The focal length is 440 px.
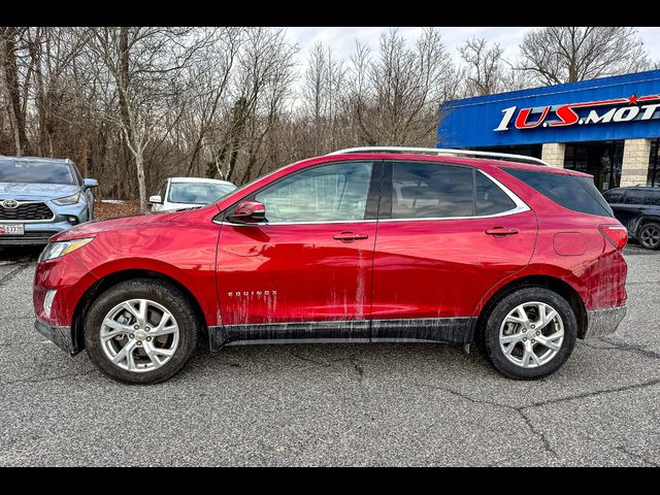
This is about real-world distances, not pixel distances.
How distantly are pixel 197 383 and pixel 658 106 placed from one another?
61.3ft

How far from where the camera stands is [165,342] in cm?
328

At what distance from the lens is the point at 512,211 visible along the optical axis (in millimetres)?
3441

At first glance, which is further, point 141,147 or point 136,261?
point 141,147

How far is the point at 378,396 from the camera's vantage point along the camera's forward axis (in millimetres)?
3152

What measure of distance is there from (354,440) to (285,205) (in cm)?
171

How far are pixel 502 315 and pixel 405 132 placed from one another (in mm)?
17398

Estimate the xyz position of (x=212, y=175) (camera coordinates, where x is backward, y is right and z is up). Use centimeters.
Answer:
(-2981, -790, 484)

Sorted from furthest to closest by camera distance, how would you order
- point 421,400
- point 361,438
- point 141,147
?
point 141,147
point 421,400
point 361,438

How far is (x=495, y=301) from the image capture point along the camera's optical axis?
3467 millimetres

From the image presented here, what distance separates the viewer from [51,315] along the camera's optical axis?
3.20 metres

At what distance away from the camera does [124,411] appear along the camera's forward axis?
9.41 feet

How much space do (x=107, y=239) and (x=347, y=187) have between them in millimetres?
1795

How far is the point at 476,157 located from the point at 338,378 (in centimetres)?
212

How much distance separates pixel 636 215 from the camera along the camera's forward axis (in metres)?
11.6

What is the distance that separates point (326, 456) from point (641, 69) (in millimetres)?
38531

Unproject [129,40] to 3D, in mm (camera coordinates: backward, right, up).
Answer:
(-14492, -6580, 6783)

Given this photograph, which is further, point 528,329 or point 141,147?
point 141,147

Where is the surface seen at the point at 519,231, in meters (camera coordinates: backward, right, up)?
(-3.38, 1.45, 0.12)

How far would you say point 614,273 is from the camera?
139 inches

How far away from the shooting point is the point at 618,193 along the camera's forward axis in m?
12.1

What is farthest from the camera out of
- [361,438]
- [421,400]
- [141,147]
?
[141,147]

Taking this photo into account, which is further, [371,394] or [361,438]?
[371,394]
